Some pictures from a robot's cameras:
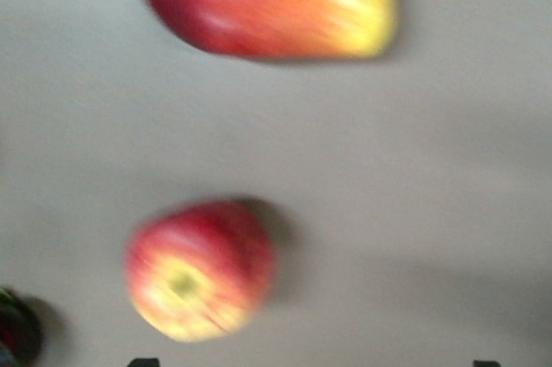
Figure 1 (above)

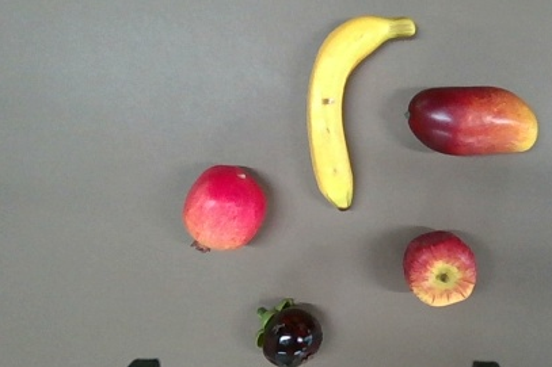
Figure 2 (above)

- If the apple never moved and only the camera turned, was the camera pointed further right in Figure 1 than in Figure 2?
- yes
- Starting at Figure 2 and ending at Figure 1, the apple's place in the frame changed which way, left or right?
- left
